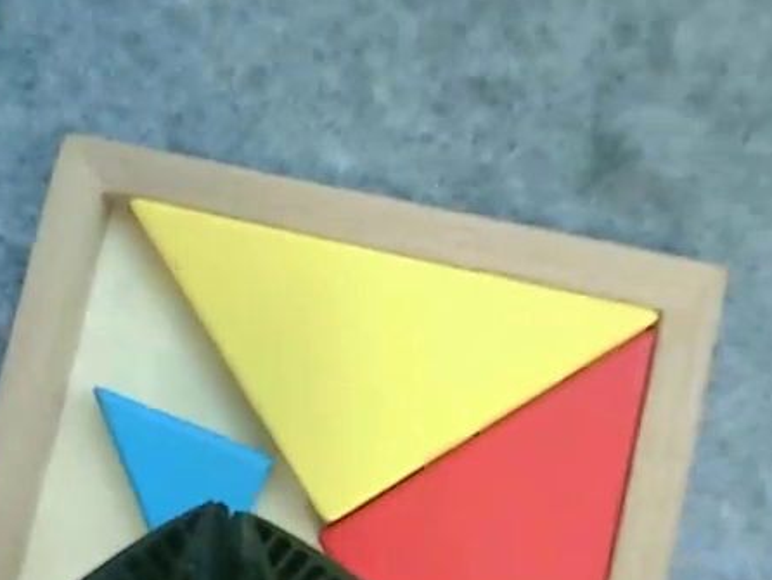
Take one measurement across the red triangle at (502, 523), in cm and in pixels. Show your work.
Physical span ≈ 4.1 cm
Edges: (376, 498), (614, 546)
Apparent span = √((614 - 376)² + (546 - 498)²) = 243 px
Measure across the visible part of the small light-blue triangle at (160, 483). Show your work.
Physical span ≈ 2.0 cm
Edges: (145, 522), (186, 421)
Apparent span = √((186 - 145)² + (522 - 421)²) = 109 px
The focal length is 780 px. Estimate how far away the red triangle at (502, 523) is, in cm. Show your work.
Distance = focal length · physical span / apparent span = 780 · 4.1 / 243 = 13.2 cm
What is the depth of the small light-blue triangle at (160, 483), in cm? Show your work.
Distance = focal length · physical span / apparent span = 780 · 2.0 / 109 = 14.3 cm
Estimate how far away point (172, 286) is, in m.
0.147
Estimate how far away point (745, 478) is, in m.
0.144
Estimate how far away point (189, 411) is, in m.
0.145
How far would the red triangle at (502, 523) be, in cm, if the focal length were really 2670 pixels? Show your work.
Distance = focal length · physical span / apparent span = 2670 · 4.1 / 243 = 45.0 cm
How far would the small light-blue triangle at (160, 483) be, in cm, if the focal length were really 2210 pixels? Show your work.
Distance = focal length · physical span / apparent span = 2210 · 2.0 / 109 = 40.6 cm
